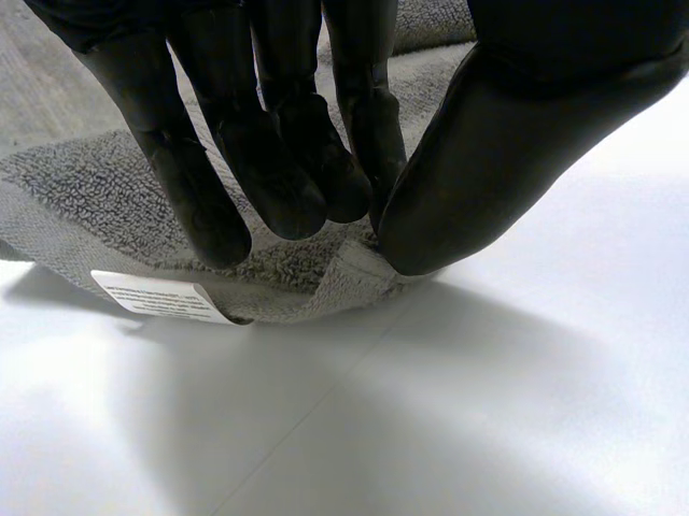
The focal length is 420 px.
* **the point at (59, 95) distance from viewpoint (cm):** 49.2
* **the point at (45, 45) distance from viewpoint (cm):** 47.4
* **the point at (20, 112) distance from viewpoint (cm):** 47.1
* **the point at (32, 90) distance from viewpoint (cm):** 47.5
* **the point at (42, 46) distance from viewpoint (cm):** 47.2
* **the point at (585, 314) distance from viewpoint (cm):** 16.6
